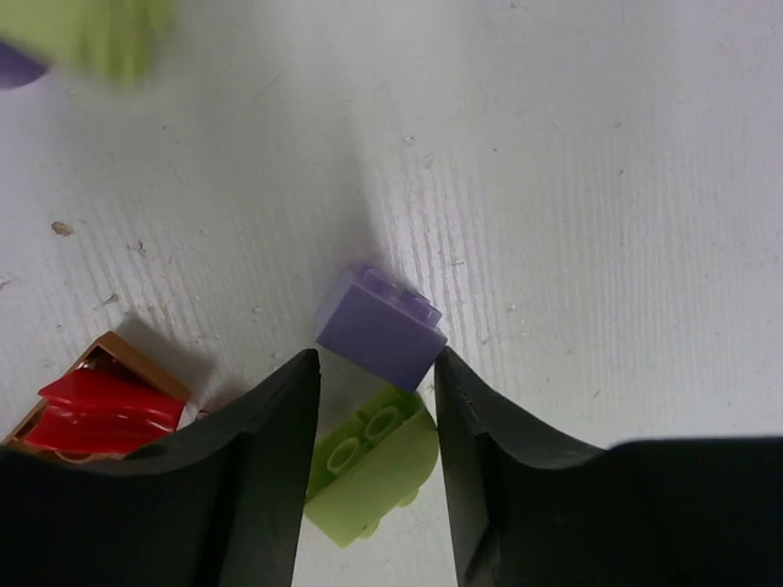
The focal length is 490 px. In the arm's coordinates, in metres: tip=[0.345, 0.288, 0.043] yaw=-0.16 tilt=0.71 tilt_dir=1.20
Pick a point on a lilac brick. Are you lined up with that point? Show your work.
Lilac brick: at (379, 327)
Where the gripper would land if it went straight down: (377, 359)
Error right in the picture ≈ -0.001 m
Error up in the picture ≈ 0.014 m
Picture right, in the arm's axes = (cos(yaw), sin(yaw)) = (cos(-0.16), sin(-0.16)) = (0.987, -0.159)
Picture up, in the arm's axes = (-sin(yaw), cos(yaw)) = (0.159, 0.987)
Move = error right × picture right + error up × picture up = -0.001 × (0.987, -0.159) + 0.014 × (0.159, 0.987) = (0.001, 0.014) m
New position = tip + move = (0.345, 0.288) + (0.001, 0.014) = (0.346, 0.302) m
Length of the move = √(0.001² + 0.014²) = 0.014 m
Lined up (within 0.02 m)? 0.014 < 0.02, so yes
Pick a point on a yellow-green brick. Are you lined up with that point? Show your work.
Yellow-green brick: at (372, 465)
Where the gripper would land if it went straight down: (377, 359)
Error right in the picture ≈ -0.004 m
Error up in the picture ≈ -0.025 m
Picture right, in the arm's axes = (cos(yaw), sin(yaw)) = (cos(-0.16), sin(-0.16)) = (0.987, -0.159)
Picture up, in the arm's axes = (-sin(yaw), cos(yaw)) = (0.159, 0.987)
Move = error right × picture right + error up × picture up = -0.004 × (0.987, -0.159) + (-0.025) × (0.159, 0.987) = (-0.008, -0.024) m
New position = tip + move = (0.345, 0.288) + (-0.008, -0.024) = (0.337, 0.264) m
Length of the move = √((-0.008)² + (-0.024)²) = 0.025 m
Lined up (within 0.02 m)? 0.025 ≥ 0.02, so no
